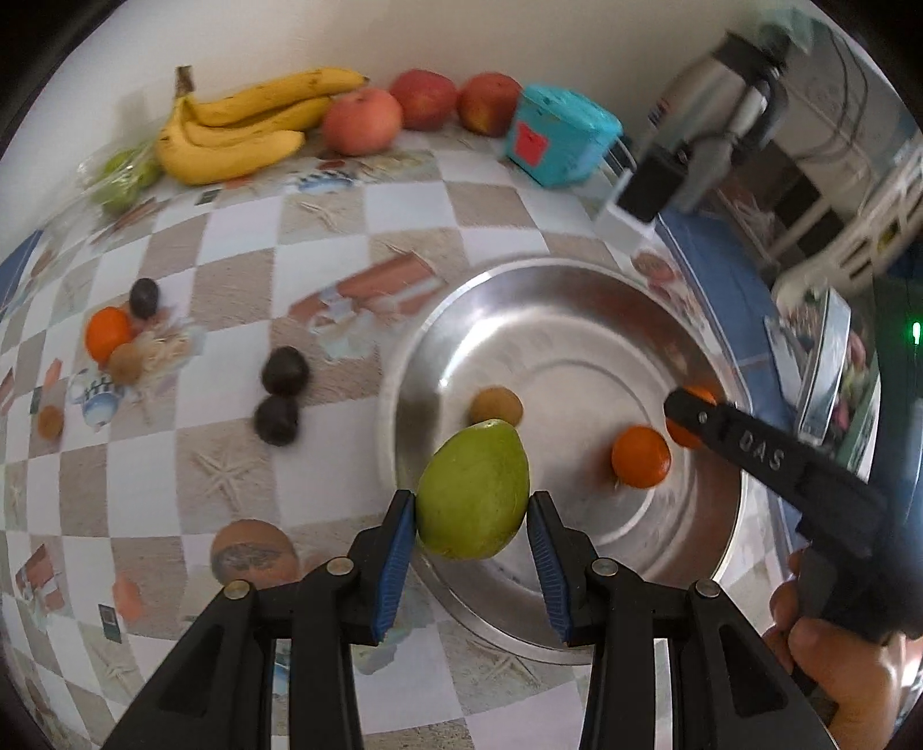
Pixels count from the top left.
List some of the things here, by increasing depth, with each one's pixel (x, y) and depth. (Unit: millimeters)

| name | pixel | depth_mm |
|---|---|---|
| green fruit | [473, 494] | 107 |
| dark purple fruit | [276, 419] | 155 |
| dark purple fruit | [285, 372] | 165 |
| small orange fruit | [641, 458] | 176 |
| small brown fruit | [501, 402] | 179 |
| red peach | [365, 121] | 217 |
| round metal tray | [589, 355] | 225 |
| turquoise plastic container | [559, 137] | 231 |

